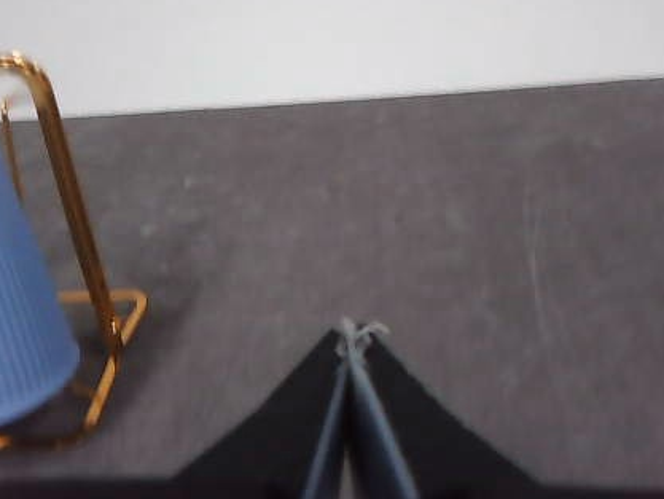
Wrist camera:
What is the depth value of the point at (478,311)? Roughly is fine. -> 42 centimeters
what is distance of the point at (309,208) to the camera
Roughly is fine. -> 55 centimeters
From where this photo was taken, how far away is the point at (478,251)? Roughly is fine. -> 48 centimeters
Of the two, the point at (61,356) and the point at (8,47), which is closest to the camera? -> The point at (61,356)
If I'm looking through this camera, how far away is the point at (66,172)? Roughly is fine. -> 35 centimeters
